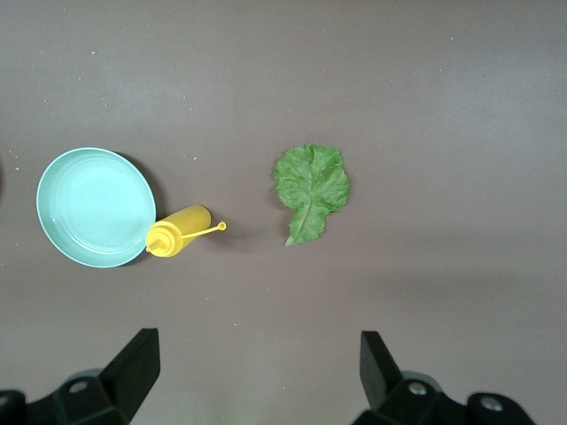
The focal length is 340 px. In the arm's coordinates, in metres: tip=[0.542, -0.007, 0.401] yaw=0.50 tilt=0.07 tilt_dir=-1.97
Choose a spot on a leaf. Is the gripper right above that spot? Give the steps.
Leaf: at (314, 185)
Spot straight below the gripper: (291, 210)
Gap right in the picture ≈ 0.036 m
Gap up in the picture ≈ 0.042 m
Picture right, in the arm's axes = (cos(yaw), sin(yaw)) = (cos(0.50), sin(0.50)) = (0.878, 0.479)
Picture up, in the arm's axes = (-sin(yaw), cos(yaw)) = (-0.479, 0.878)
Move = gap right × picture right + gap up × picture up = 0.036 × (0.878, 0.479) + 0.042 × (-0.479, 0.878) = (0.011, 0.054) m
Target = tip + move = (0.542, -0.007) + (0.011, 0.054) = (0.553, 0.047) m
Distance to move = √(0.011² + 0.054²) = 0.055 m
Lined up (within 0.02 m)? 0.055 ≥ 0.02, so no
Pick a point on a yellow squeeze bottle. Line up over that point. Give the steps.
Yellow squeeze bottle: at (174, 232)
Spot straight below the gripper: (291, 210)
Gap right in the picture ≈ -0.143 m
Gap up in the picture ≈ -0.006 m
Picture right, in the arm's axes = (cos(yaw), sin(yaw)) = (cos(0.50), sin(0.50)) = (0.878, 0.479)
Picture up, in the arm's axes = (-sin(yaw), cos(yaw)) = (-0.479, 0.878)
Move = gap right × picture right + gap up × picture up = -0.143 × (0.878, 0.479) + (-0.006) × (-0.479, 0.878) = (-0.123, -0.074) m
Target = tip + move = (0.542, -0.007) + (-0.123, -0.074) = (0.419, -0.081) m
Distance to move = √((-0.123)² + (-0.074)²) = 0.144 m
Already lined up (within 0.02 m)? 0.144 ≥ 0.02, so no
